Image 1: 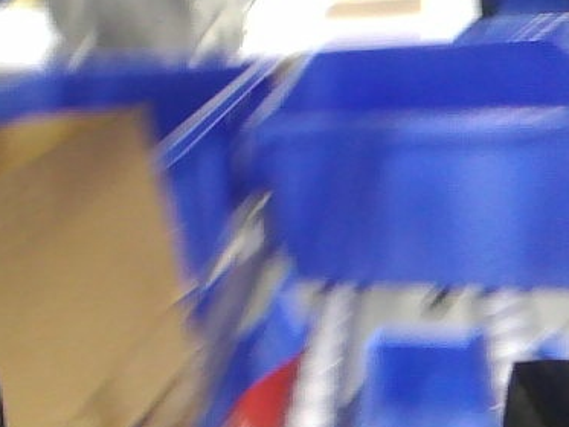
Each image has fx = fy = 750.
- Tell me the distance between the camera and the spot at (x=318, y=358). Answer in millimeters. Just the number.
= 636
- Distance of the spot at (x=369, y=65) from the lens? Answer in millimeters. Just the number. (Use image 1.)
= 910
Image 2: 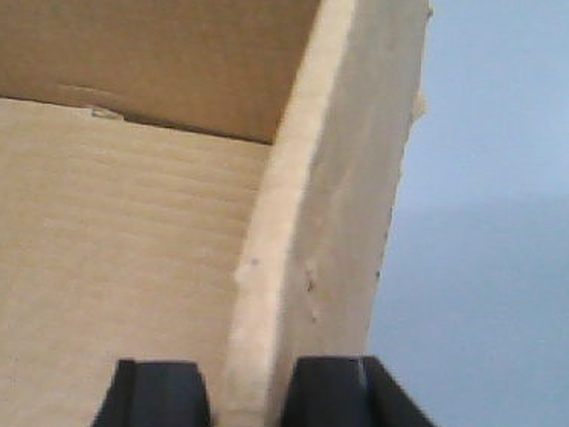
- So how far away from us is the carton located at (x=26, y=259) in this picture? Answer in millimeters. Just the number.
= 324
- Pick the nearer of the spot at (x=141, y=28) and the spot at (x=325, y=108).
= spot at (x=325, y=108)
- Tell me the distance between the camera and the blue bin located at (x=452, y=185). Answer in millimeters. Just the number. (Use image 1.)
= 657
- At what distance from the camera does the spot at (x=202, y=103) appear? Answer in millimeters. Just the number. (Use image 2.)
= 329
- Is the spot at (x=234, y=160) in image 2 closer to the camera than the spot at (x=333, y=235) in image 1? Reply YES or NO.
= YES
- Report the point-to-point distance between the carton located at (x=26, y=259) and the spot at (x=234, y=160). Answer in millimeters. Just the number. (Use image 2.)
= 101
